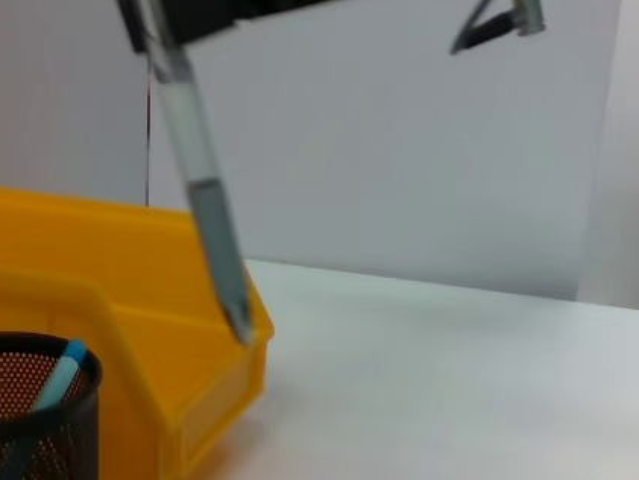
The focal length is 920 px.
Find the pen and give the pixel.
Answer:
(187,148)

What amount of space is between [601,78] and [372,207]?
219 millimetres

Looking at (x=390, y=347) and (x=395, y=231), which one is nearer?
(x=390, y=347)

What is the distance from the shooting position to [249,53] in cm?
83.5

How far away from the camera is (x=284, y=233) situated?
87.6cm

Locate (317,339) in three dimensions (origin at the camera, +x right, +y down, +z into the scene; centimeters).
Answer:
(-0.1, 7.4, 68.8)

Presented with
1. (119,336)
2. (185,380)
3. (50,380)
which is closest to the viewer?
(50,380)

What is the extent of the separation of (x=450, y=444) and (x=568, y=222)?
0.350 meters

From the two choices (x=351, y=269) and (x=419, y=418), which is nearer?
(x=419, y=418)

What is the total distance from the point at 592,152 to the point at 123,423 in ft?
1.766

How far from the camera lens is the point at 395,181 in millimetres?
843

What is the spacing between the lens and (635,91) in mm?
2430

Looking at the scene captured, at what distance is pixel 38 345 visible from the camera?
36.4cm

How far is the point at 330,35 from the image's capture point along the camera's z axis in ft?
2.686

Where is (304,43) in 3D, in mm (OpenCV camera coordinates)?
(-14, -174, 825)

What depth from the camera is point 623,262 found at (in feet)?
8.317

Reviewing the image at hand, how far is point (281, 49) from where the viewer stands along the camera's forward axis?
0.829 metres

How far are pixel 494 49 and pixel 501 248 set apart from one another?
174mm
